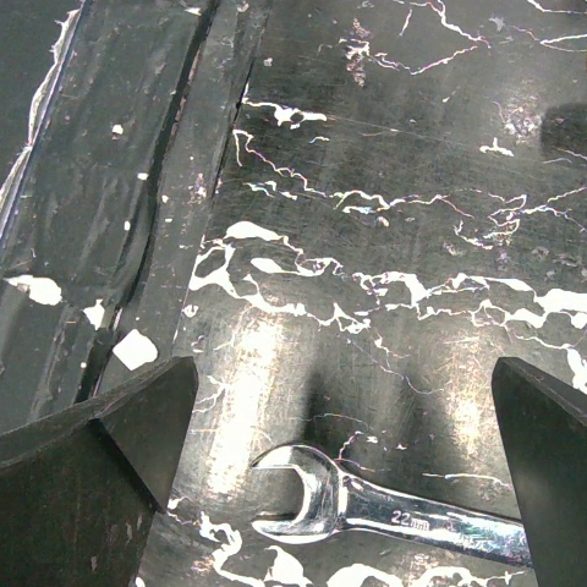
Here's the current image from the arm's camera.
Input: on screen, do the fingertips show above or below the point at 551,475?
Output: Above.
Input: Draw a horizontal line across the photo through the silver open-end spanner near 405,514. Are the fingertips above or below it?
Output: Above.
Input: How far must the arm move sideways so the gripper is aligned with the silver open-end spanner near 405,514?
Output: Right by 2.7 cm.
